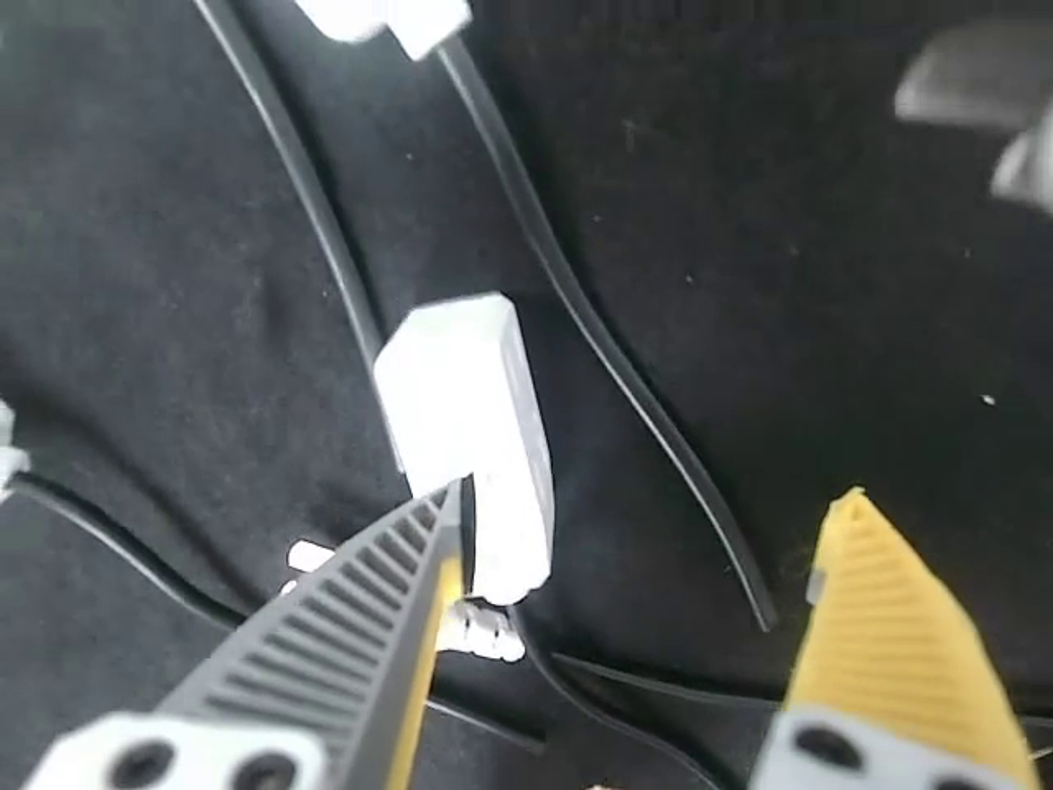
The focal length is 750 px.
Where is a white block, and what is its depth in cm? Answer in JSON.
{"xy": [469, 428], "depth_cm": 12.4}
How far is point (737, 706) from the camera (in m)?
0.177
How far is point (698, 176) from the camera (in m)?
0.134
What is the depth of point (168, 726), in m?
0.072
